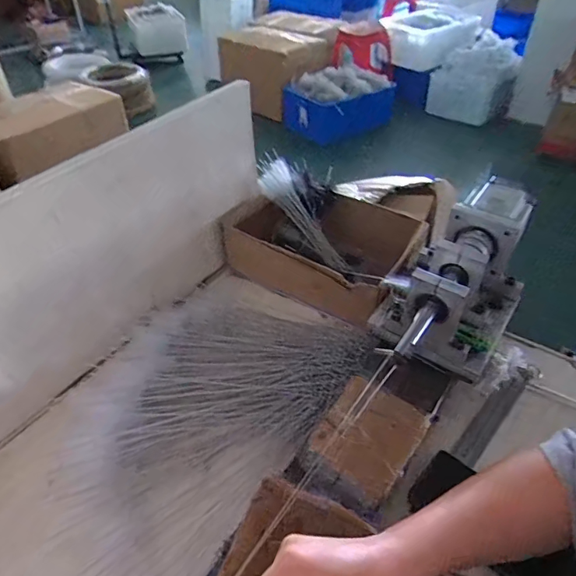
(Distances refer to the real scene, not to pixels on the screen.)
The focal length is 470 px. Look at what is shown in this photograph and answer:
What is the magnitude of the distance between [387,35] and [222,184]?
91.26 inches

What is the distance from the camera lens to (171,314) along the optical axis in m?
0.668

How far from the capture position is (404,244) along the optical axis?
0.792 meters

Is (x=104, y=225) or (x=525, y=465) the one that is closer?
(x=525, y=465)

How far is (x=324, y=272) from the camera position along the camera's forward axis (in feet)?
2.136

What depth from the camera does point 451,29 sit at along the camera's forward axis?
2407 mm

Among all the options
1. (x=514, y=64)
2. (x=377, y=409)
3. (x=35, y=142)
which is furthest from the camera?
(x=514, y=64)

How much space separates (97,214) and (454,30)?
2.455 m

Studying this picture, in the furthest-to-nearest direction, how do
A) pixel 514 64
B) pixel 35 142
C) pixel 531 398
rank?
pixel 514 64 > pixel 35 142 > pixel 531 398

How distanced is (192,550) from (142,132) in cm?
48.3

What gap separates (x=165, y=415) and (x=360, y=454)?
0.226 m

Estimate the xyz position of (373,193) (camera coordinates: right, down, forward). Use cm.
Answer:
(18.4, -20.4, 101.0)

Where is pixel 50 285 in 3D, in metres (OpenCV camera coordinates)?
(-0.276, -0.003, 0.546)

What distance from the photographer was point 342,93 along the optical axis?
7.932 feet

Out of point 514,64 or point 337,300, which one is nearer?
point 337,300

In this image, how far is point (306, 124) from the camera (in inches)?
102.96

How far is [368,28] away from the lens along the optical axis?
257.3 centimetres

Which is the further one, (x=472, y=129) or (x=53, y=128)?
(x=472, y=129)

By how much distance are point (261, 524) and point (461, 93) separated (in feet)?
8.829

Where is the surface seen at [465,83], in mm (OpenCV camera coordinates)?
(932, -1071, 2456)

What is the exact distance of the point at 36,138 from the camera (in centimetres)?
174.4

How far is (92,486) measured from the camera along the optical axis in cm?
48.9

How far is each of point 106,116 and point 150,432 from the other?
5.543ft
